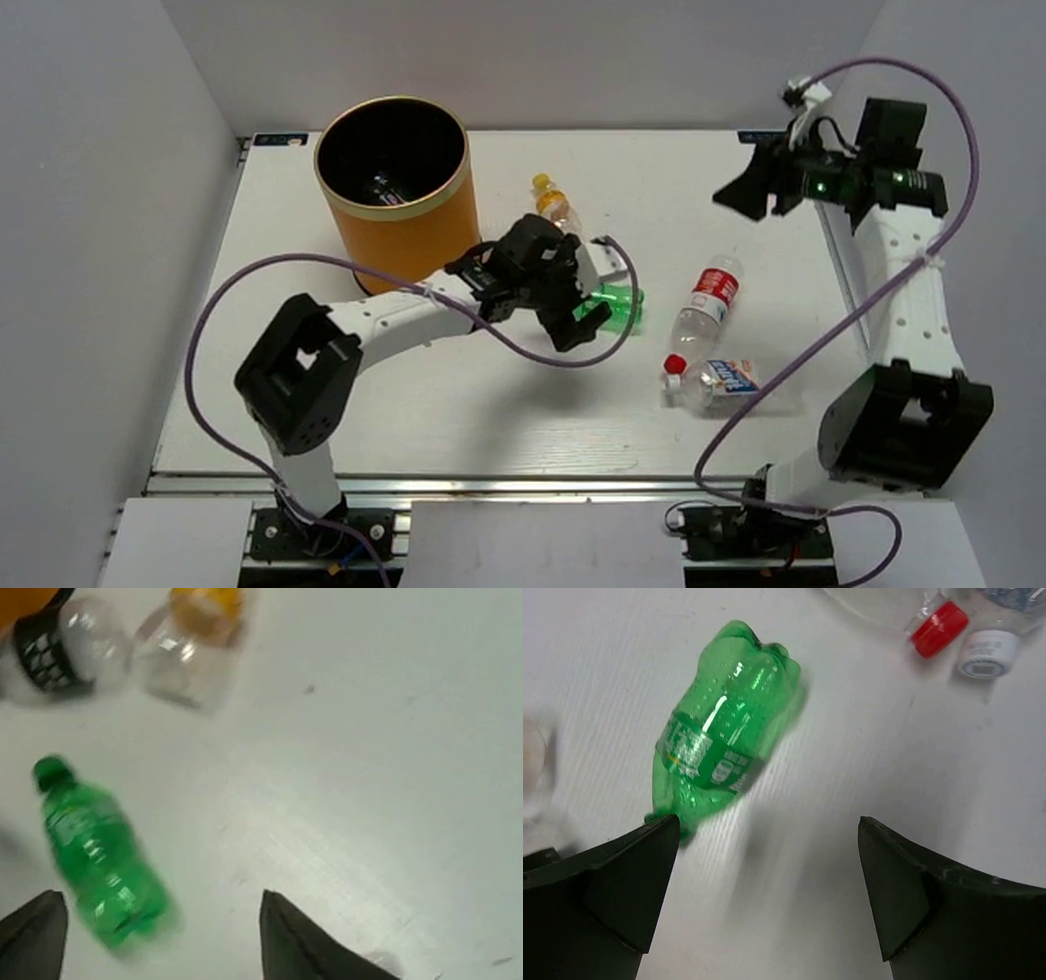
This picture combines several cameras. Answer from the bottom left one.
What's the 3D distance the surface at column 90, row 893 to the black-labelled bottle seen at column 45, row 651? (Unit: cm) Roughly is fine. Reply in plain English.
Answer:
Roughly 19 cm.
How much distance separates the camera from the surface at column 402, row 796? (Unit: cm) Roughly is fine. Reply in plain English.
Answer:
Roughly 43 cm from the viewpoint.
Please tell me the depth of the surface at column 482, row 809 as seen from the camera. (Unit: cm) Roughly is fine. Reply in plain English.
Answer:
42 cm or so.
